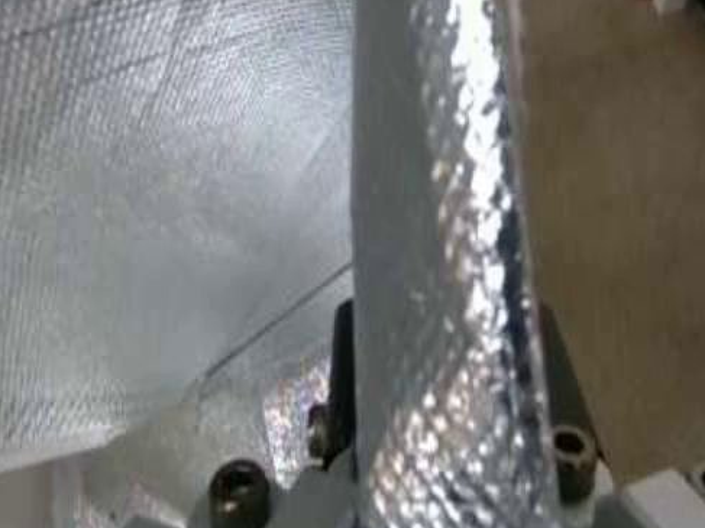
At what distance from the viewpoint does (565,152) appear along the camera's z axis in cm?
111.1

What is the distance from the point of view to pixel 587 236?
40.76 inches

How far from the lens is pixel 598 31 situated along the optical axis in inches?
48.29

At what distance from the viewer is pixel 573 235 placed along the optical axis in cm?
103.7

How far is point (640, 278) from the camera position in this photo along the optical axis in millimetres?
994

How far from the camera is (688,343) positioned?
3.084ft

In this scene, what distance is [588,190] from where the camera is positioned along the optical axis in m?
1.07

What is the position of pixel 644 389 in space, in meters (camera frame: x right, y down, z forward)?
(0.388, 0.125, 0.917)

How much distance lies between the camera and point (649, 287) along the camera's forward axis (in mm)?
985

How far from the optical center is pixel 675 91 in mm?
1148
